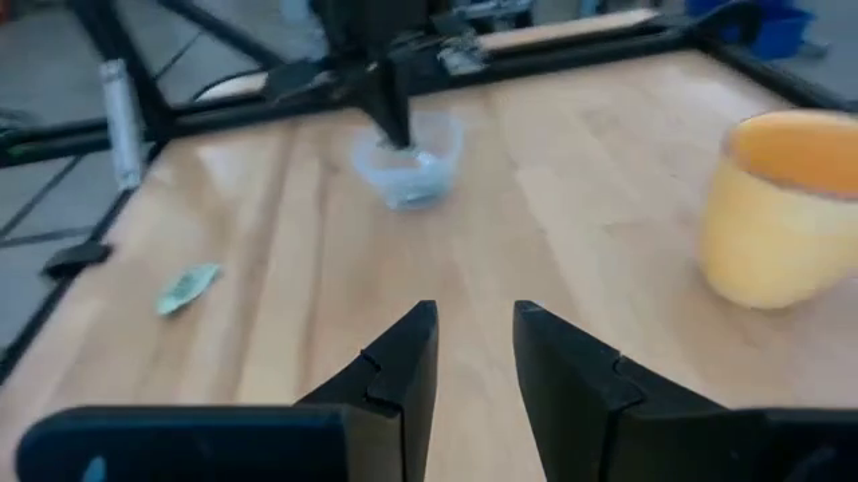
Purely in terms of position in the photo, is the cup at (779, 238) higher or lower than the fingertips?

higher

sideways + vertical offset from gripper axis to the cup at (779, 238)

right 17.6 cm, down 2.3 cm

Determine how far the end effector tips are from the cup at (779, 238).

21.4 cm

